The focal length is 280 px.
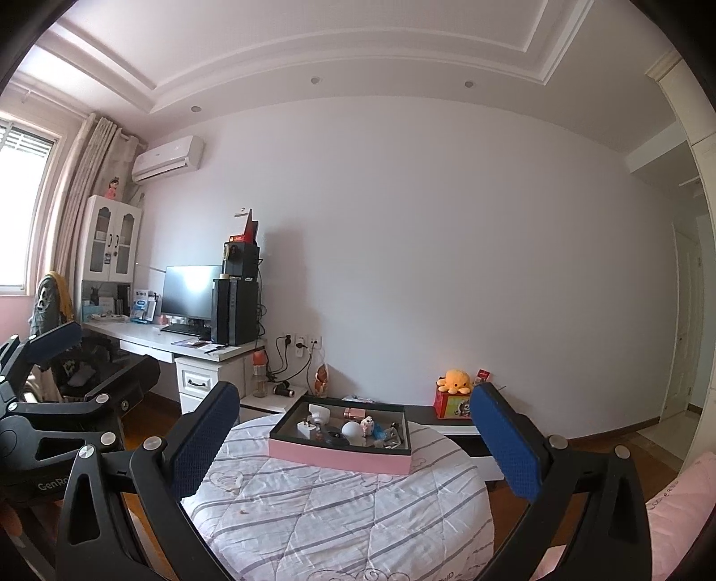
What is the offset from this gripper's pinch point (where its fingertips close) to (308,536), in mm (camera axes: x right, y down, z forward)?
(-61, 273, 143)

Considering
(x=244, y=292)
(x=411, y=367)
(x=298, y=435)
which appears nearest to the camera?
(x=298, y=435)

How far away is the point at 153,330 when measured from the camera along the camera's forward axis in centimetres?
157.4

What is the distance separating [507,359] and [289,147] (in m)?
2.06

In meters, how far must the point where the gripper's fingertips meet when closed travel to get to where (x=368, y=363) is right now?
1.54

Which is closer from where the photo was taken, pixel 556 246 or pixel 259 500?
pixel 259 500

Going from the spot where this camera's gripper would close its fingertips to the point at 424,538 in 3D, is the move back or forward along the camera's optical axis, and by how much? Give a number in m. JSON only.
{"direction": "forward", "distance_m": 0.141}

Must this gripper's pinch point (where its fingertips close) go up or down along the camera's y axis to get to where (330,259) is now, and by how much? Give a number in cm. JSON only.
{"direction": "up", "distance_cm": 32.1}

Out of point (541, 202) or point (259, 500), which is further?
point (541, 202)

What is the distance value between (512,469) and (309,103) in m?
2.32

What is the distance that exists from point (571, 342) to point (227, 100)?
124.28 inches

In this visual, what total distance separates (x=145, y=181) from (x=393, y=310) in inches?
99.75

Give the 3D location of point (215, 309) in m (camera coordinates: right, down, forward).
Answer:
(-0.750, 0.018, 1.381)

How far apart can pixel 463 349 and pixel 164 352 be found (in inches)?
67.46

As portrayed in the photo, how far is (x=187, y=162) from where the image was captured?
1692 millimetres

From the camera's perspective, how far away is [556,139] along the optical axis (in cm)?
143.4

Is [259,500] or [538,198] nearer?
[259,500]

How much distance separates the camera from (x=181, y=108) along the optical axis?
1.54 metres

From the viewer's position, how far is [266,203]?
1.72m

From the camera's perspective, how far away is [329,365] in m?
1.67

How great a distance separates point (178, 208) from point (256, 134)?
86.9cm

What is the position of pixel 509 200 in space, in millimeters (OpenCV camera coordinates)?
(1039, -704, 1518)

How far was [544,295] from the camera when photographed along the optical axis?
1493 millimetres

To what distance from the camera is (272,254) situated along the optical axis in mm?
1711

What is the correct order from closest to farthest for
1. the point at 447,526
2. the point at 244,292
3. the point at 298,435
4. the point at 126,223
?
the point at 447,526, the point at 298,435, the point at 244,292, the point at 126,223

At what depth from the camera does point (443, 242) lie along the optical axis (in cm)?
158.0

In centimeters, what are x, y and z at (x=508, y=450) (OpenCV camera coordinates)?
(5.6, 5.2, 7.8)
